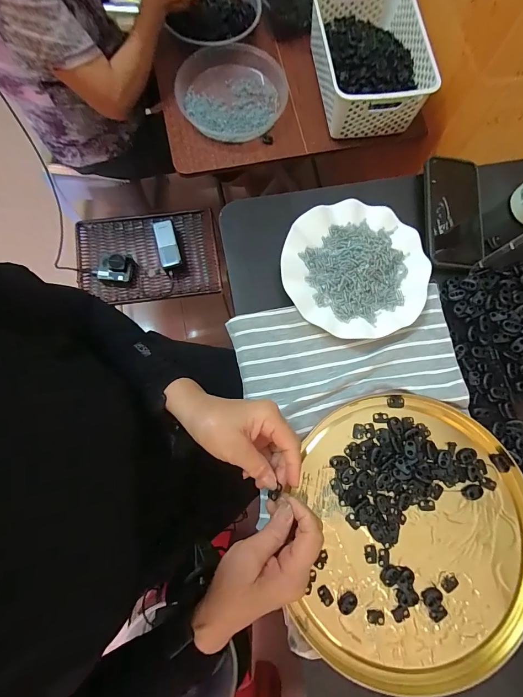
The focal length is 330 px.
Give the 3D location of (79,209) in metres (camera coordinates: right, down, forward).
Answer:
(-0.585, -0.445, 1.089)

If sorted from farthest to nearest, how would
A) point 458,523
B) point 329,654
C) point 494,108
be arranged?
1. point 494,108
2. point 458,523
3. point 329,654

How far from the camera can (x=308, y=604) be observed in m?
0.348

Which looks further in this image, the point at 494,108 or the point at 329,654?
the point at 494,108

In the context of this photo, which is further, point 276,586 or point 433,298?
point 433,298

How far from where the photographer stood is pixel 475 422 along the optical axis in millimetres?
394

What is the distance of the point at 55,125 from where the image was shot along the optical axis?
2.658ft

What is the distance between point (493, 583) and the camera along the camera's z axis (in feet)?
1.173

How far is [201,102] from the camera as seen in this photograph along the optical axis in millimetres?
770

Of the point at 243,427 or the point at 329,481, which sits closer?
the point at 243,427

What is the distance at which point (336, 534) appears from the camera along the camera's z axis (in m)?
0.368

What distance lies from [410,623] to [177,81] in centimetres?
104.9

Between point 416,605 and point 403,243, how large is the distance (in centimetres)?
42.5

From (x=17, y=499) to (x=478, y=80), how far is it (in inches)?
37.41

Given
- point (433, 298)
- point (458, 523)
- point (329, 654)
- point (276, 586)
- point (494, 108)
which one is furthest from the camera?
point (494, 108)

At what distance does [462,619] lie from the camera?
13.66 inches

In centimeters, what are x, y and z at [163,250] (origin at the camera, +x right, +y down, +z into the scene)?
(-25.5, -25.4, 87.3)

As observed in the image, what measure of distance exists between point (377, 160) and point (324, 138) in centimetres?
14.4

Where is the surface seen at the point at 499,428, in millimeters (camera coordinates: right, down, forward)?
(291, 98, 399)

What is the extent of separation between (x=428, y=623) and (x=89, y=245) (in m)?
1.065

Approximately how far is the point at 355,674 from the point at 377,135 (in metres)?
0.922

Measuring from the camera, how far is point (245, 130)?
74.6 centimetres

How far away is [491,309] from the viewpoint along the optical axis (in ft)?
1.348
